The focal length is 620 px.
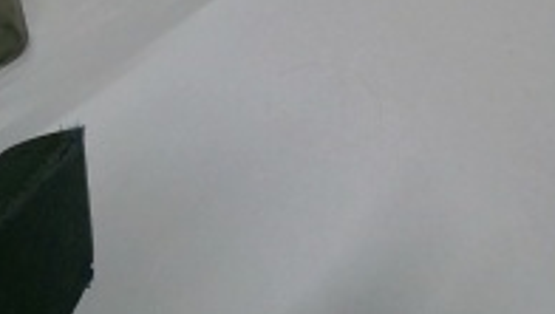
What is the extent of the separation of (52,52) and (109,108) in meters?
0.033

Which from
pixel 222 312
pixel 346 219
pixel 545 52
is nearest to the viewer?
pixel 222 312

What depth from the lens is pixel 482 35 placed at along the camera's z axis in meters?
0.242

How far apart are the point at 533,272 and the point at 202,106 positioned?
114mm

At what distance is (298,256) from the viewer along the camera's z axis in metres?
0.174

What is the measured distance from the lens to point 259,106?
0.206 meters

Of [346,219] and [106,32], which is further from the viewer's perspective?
[106,32]

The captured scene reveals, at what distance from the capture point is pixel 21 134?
0.618ft

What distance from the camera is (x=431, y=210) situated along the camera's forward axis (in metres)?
0.189

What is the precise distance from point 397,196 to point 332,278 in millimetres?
36

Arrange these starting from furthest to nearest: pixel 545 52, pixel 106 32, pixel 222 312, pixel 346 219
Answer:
pixel 545 52, pixel 106 32, pixel 346 219, pixel 222 312

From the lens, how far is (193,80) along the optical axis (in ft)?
0.689

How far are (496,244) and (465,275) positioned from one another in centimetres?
1.6

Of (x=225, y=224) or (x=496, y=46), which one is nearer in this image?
(x=225, y=224)

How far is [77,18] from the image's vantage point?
0.222 metres

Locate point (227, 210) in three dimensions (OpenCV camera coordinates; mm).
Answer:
(-15, 16, 181)

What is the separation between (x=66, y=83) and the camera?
0.203 m

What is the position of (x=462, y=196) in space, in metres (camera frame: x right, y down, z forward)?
(0.058, 0.012, 0.193)

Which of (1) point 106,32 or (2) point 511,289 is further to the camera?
(1) point 106,32

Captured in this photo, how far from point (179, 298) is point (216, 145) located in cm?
5.2

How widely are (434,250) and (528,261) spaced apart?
2.8cm

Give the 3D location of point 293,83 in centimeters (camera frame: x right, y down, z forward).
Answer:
(0.5, -2.6, 21.5)

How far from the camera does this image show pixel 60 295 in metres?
0.087
